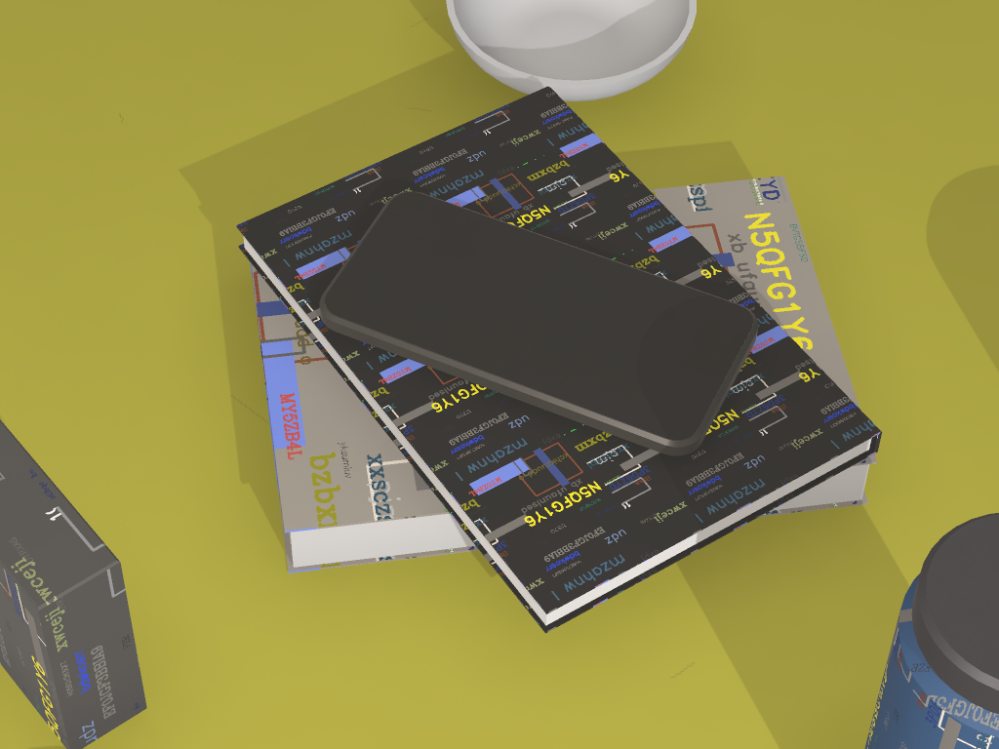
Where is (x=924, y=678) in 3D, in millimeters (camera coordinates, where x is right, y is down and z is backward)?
(119, 85, -671)

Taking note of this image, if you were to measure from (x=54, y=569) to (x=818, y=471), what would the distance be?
27.0cm

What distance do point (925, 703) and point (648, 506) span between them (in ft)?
0.549

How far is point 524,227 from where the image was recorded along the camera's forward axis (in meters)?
0.901

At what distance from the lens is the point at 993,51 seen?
1.023 meters

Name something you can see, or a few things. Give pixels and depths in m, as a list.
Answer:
- phone (541, 322): 0.860 m

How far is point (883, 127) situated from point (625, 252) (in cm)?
16.0

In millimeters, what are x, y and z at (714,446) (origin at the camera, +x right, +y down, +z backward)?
(75, 25, -835)

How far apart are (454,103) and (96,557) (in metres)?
0.325

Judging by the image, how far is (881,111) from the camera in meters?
0.998

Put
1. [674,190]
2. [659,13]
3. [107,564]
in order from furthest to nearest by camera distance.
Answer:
[659,13] > [674,190] > [107,564]

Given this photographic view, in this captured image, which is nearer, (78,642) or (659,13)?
(78,642)

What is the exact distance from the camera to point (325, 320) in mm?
864

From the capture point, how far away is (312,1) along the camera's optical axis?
1.037m

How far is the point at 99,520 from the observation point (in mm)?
857

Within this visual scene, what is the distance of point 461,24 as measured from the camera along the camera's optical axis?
999mm

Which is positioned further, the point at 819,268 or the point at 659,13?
the point at 659,13

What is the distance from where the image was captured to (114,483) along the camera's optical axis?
868mm
